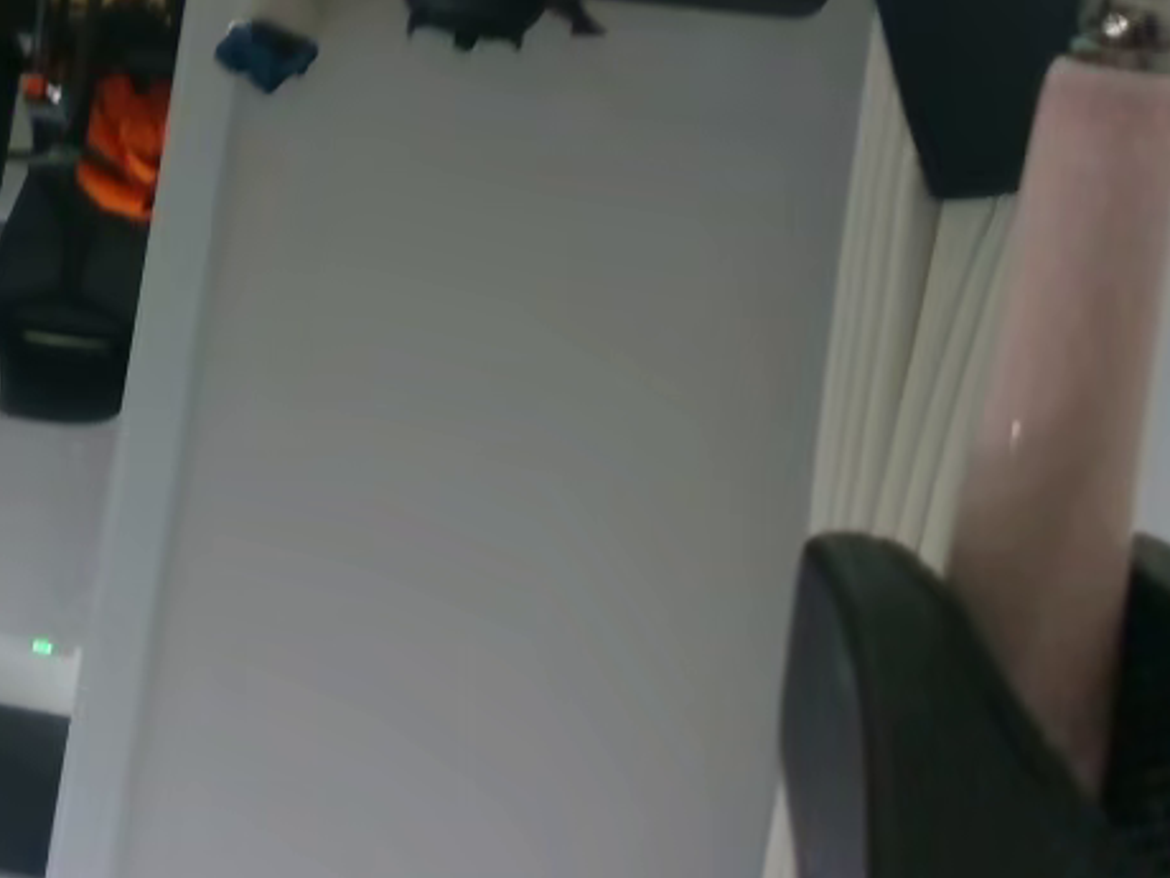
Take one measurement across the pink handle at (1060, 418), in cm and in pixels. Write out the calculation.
Physical span ≈ 4.5 cm
Edge pixels: (1021, 700), (1109, 68)
Span in pixels = √((1109 - 1021)² + (700 - 68)²) = 638 px
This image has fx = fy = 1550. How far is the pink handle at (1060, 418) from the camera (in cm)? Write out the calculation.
Distance from the camera = focal length × physical span / span in pixels = 1550 × 4.5 / 638 = 10.9 cm
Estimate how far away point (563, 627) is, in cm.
156.0
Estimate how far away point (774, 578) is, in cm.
152.1
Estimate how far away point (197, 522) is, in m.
1.648
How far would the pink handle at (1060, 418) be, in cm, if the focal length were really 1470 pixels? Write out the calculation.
Distance from the camera = focal length × physical span / span in pixels = 1470 × 4.5 / 638 = 10.4 cm
